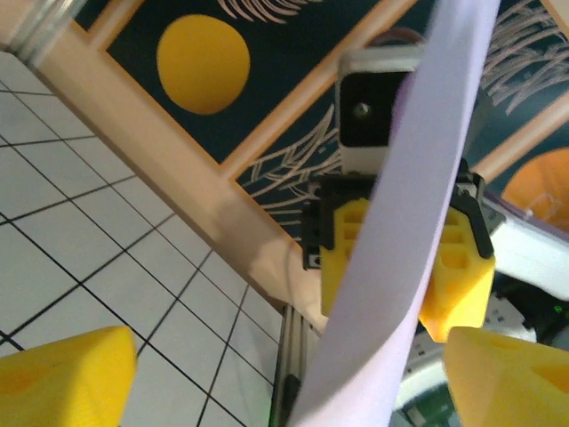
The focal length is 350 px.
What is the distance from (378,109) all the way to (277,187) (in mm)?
558

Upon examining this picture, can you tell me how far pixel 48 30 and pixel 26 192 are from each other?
41.5 cm

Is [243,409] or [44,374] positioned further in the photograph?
[243,409]

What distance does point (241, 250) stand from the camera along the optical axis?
0.76 meters

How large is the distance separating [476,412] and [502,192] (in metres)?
0.72

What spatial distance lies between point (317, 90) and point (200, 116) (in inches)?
9.30

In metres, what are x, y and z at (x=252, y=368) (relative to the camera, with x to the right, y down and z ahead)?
(-0.046, 0.229, 0.525)

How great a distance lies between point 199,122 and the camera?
0.70m

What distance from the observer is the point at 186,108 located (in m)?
0.69

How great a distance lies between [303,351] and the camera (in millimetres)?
684

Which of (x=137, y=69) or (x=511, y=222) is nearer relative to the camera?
(x=511, y=222)

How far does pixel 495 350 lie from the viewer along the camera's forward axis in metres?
0.08

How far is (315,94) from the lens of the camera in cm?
67.4

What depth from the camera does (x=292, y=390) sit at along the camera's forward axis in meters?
0.55

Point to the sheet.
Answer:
[400,240]

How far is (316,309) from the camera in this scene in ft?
2.58

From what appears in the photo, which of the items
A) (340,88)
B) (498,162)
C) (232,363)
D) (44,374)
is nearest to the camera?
(44,374)

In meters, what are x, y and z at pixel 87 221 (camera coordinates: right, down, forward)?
(-0.264, 0.007, 0.473)
